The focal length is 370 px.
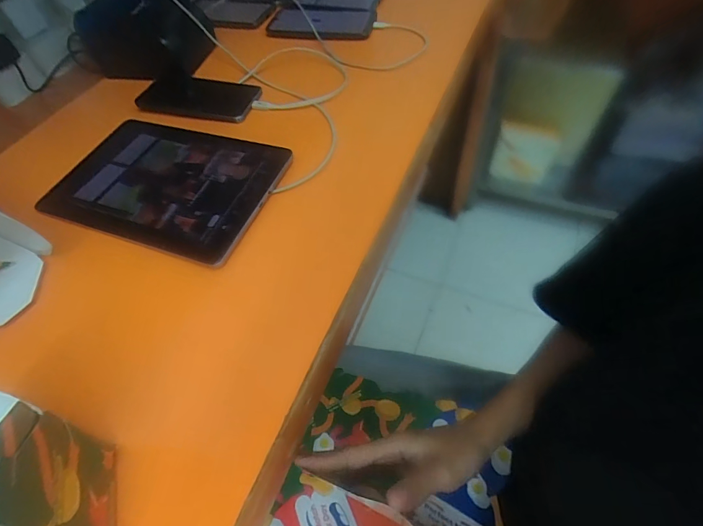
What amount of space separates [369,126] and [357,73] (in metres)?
0.157

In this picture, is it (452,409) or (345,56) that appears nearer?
(452,409)

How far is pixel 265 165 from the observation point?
40.6 cm

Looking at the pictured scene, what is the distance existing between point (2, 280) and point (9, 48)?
15.08 inches

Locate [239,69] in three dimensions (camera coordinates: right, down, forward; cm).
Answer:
(-16.6, -28.7, 54.5)

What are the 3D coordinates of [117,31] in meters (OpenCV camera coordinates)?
(-0.318, -0.314, 0.493)

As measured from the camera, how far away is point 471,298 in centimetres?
122.8

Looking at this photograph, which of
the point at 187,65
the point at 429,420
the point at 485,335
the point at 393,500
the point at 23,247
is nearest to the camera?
the point at 393,500

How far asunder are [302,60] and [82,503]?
1.844ft

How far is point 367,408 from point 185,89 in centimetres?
53.7

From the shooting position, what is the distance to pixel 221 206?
0.379 metres

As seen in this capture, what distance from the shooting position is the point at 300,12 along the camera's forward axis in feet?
1.940

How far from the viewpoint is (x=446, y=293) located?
1223mm

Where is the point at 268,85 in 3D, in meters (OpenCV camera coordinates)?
(-0.117, -0.247, 0.514)

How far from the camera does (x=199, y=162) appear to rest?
42.0 cm

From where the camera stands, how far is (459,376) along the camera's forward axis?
0.522 metres

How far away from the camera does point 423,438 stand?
0.315 meters

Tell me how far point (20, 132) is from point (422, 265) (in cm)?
100.6

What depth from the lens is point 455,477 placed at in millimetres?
284

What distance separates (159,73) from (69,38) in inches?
6.29

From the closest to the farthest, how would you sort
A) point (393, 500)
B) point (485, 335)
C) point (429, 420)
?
point (393, 500) → point (429, 420) → point (485, 335)

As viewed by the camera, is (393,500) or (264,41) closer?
(393,500)

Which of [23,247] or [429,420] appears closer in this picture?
[23,247]
